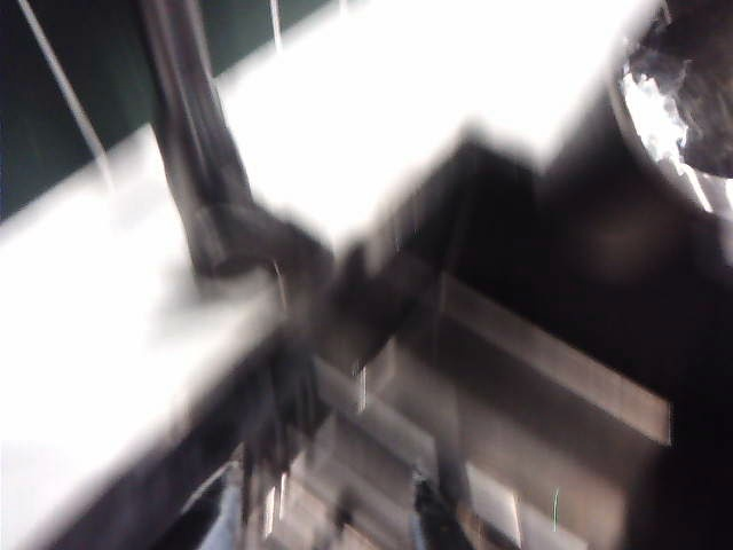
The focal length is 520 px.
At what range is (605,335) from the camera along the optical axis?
48.6 cm

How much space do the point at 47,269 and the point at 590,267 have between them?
15.61 inches

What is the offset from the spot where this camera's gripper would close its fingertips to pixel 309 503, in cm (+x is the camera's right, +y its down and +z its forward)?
(-3.3, 10.6, 23.5)

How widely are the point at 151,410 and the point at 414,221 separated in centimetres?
21.6

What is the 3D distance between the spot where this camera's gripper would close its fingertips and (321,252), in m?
0.18

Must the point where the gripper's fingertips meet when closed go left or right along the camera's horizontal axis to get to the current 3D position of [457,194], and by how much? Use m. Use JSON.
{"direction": "right", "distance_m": 0.078}

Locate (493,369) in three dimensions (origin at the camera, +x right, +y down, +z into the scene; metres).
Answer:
(0.119, 0.095, 0.528)

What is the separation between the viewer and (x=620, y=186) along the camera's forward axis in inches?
15.66

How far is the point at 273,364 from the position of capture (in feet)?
0.99

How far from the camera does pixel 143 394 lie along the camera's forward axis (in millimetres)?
294

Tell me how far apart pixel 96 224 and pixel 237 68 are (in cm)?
14.6

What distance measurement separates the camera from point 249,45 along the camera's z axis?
1.198 ft

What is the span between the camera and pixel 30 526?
25.4 cm

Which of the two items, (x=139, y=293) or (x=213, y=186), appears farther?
(x=139, y=293)

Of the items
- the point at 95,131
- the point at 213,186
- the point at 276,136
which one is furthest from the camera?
the point at 276,136

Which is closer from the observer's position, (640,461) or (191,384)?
(191,384)

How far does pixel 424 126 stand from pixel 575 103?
0.472ft

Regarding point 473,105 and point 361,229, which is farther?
point 473,105

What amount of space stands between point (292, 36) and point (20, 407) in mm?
308

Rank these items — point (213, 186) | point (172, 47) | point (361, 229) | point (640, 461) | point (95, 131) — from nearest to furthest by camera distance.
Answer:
point (172, 47)
point (213, 186)
point (95, 131)
point (361, 229)
point (640, 461)

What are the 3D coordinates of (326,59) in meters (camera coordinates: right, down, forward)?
(-0.041, -0.179, 0.430)

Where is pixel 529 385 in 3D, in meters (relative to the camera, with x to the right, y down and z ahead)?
(0.153, 0.109, 0.521)

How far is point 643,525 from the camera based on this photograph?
0.46m

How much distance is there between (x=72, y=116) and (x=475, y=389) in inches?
15.95

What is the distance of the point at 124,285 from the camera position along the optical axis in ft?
1.08

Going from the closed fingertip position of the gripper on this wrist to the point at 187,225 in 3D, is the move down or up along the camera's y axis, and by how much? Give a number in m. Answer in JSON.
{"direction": "up", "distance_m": 0.066}

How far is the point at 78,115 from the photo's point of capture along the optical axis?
0.921 feet
